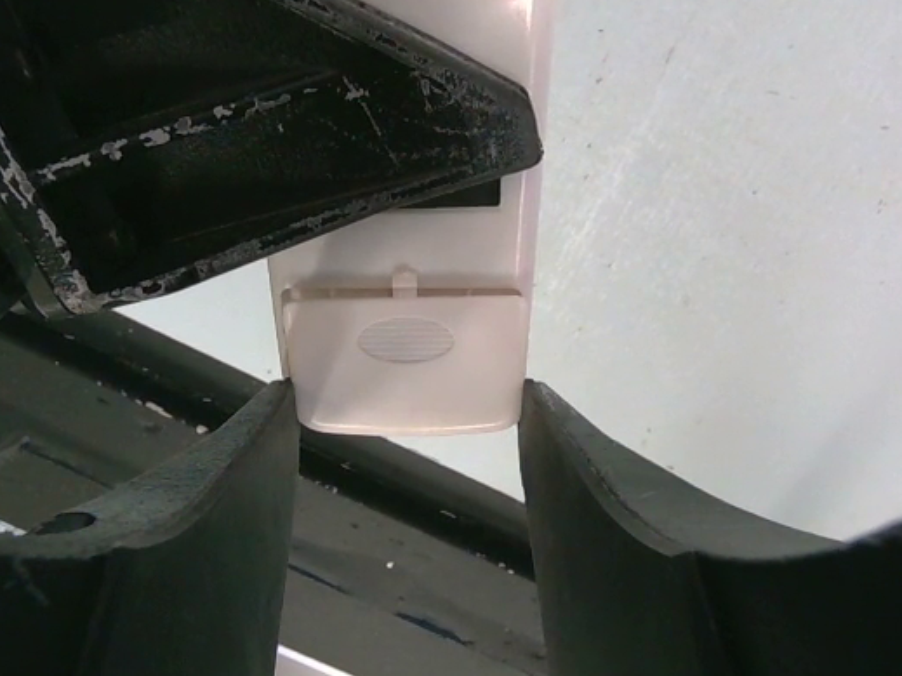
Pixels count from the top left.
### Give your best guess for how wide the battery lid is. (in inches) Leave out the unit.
1.9

